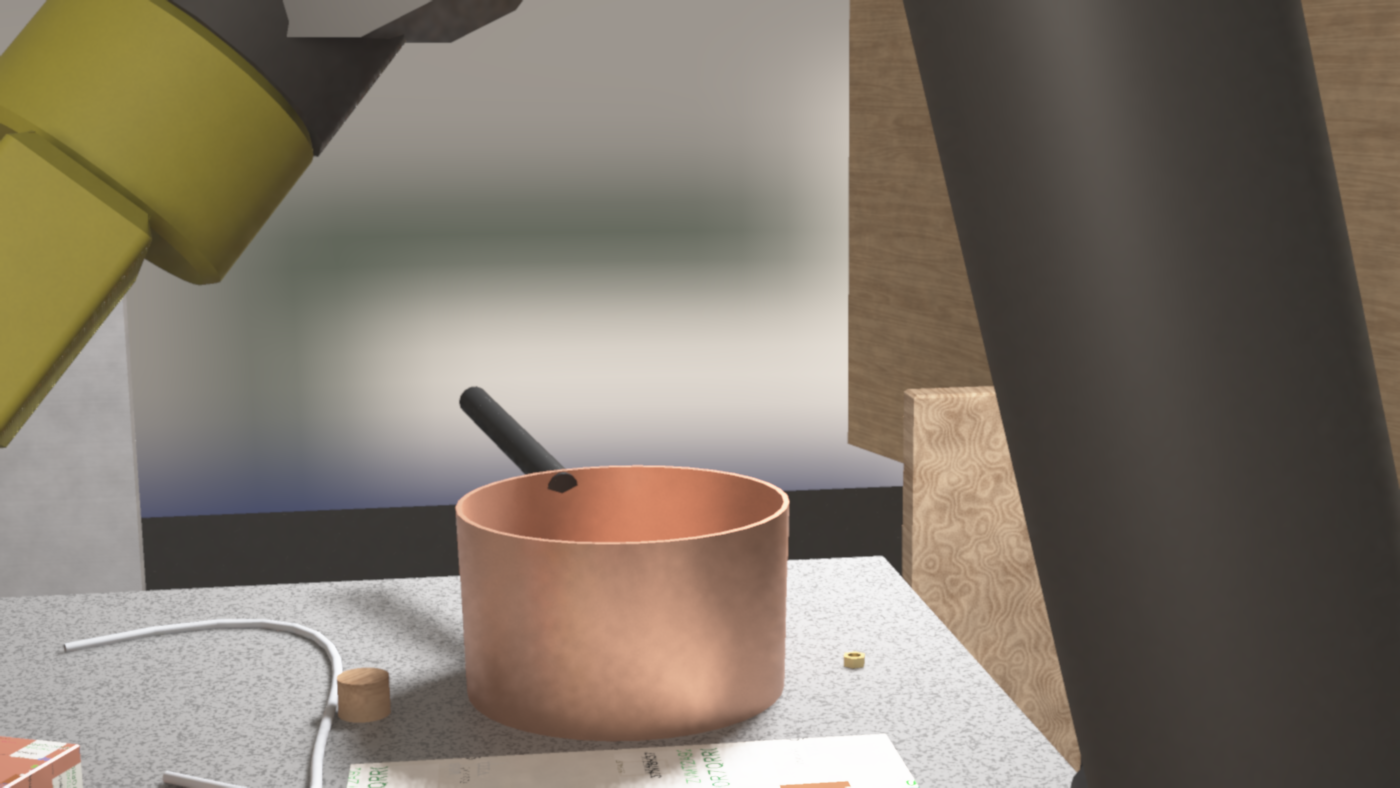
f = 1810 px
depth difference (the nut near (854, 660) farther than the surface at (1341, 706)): 793 mm.
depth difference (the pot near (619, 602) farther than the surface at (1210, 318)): 672 mm.
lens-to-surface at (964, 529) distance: 2403 mm.
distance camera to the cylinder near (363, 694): 1048 mm.
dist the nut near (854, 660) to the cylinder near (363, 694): 304 mm.
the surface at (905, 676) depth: 1120 mm.
